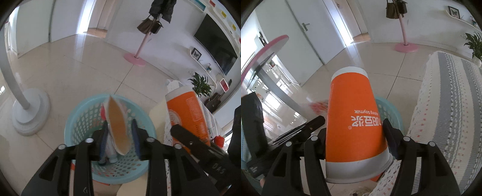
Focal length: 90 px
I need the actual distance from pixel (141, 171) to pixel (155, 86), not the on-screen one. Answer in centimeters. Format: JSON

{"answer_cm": 106.3}

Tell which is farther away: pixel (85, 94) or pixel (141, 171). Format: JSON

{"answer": "pixel (85, 94)"}

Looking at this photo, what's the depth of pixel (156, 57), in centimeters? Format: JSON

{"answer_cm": 142.8}

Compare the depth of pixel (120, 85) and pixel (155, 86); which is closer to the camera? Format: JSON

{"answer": "pixel (120, 85)"}

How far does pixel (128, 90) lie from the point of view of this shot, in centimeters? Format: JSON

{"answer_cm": 88.6}

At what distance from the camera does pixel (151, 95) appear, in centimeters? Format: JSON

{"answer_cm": 96.4}

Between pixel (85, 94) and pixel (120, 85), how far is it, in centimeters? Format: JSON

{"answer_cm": 35.4}

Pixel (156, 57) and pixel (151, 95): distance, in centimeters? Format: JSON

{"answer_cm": 88.5}

